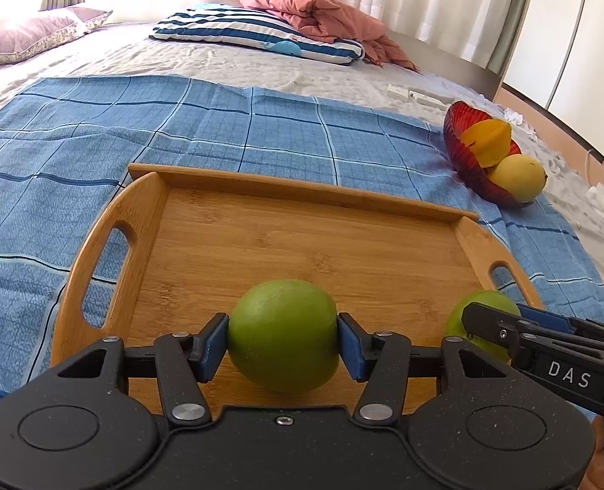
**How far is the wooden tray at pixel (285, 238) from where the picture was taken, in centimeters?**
~26.1 cm.

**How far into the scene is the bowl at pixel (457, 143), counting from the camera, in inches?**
~17.1 in.

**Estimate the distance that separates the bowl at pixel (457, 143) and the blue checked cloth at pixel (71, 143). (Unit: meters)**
~0.529 m.

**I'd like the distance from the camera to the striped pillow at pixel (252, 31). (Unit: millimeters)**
~824 mm.

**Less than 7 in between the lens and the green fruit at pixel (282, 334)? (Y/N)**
Y.

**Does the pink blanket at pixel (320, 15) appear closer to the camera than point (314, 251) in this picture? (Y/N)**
N.

